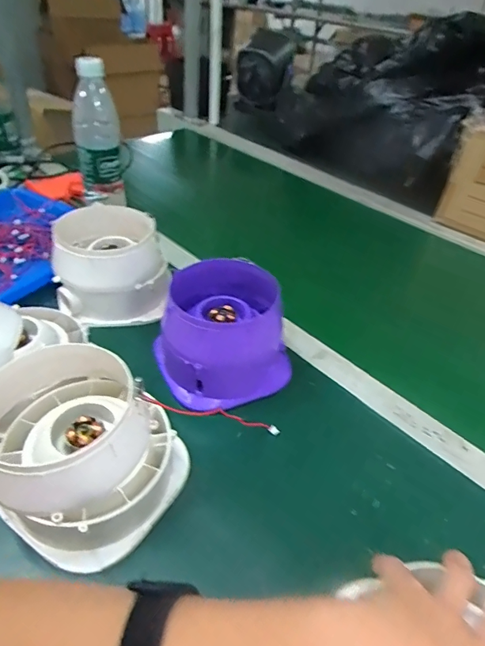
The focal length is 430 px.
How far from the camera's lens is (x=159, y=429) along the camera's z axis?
360 millimetres

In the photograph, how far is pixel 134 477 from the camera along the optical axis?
0.33 m

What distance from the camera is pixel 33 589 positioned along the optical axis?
9.71 inches

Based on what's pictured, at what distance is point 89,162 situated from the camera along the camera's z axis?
0.65 meters

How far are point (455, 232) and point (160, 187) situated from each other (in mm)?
772

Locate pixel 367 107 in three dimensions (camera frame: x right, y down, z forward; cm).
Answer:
(23.7, -40.9, 81.8)

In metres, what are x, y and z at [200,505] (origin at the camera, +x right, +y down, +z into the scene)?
(-0.035, 0.155, 0.366)

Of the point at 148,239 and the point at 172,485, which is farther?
the point at 148,239

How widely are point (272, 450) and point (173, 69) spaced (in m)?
1.10

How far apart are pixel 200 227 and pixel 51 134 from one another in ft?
1.51

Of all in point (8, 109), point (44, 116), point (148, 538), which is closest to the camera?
point (148, 538)

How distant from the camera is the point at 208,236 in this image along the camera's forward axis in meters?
1.21

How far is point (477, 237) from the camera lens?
758mm

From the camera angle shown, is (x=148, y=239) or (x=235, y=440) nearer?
(x=235, y=440)

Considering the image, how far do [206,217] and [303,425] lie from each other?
0.89 meters

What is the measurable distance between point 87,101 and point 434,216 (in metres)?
0.60

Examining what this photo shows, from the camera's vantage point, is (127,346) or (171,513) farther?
(127,346)

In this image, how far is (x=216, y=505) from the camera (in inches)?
14.52

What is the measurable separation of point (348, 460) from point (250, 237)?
2.878 feet

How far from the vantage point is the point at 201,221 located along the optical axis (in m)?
1.21

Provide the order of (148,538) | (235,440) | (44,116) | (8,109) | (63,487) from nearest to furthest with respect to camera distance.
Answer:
(63,487) → (148,538) → (235,440) → (8,109) → (44,116)

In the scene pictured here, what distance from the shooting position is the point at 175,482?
37.3 cm

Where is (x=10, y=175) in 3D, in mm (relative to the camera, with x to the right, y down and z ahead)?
(-393, -251, 733)
